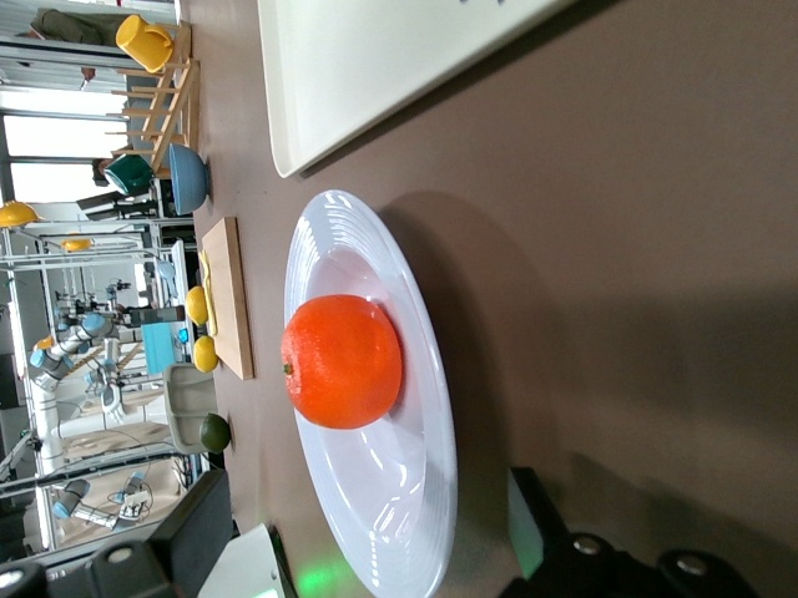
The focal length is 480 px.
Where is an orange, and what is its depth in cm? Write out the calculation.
Position in the image: (342, 354)
Endpoints: (342, 295), (342, 427)
Span in pixels = 427 − 295 = 132 px
Actual span ≈ 6.8 cm
Distance from the camera = focal length × actual span / span in pixels = 480 × 6.8 / 132 = 24.7 cm
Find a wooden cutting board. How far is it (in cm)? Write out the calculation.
Position in the image: (220, 243)
Endpoints: (218, 223), (237, 375)
Span in pixels = √((237 − 218)² + (375 − 223)²) = 153 px
Actual span ≈ 23.8 cm
Distance from the camera = focal length × actual span / span in pixels = 480 × 23.8 / 153 = 74.7 cm
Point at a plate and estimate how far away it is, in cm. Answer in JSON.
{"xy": [383, 476], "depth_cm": 28.2}
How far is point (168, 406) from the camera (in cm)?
193.9
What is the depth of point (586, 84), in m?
0.15
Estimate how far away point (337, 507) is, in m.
0.30
